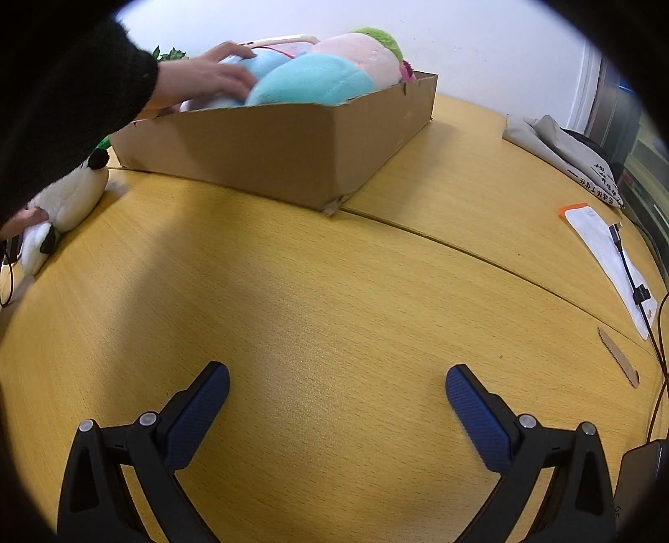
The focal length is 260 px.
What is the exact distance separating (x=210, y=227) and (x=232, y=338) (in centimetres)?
10.3

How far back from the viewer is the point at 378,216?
0.594ft

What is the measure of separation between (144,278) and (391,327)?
17.9cm

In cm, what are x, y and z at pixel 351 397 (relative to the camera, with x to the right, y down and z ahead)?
(0.8, 5.1, 10.9)

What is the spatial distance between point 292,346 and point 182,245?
126 millimetres

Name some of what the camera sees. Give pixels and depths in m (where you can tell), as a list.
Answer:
- panda (69, 198)
- box (272, 154): 0.155 m

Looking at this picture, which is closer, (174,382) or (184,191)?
(174,382)

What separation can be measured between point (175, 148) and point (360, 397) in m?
0.268

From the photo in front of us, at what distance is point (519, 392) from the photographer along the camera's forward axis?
0.331 ft

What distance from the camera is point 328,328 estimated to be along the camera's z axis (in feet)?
0.427

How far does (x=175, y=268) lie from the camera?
0.160 m

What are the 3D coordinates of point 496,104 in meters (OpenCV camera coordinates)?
(0.494, -0.556, 0.514)

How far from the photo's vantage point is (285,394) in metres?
0.110

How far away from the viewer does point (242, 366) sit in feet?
0.387

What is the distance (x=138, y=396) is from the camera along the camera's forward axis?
0.341 ft

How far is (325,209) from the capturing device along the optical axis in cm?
18.1

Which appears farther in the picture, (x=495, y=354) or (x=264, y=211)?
(x=264, y=211)
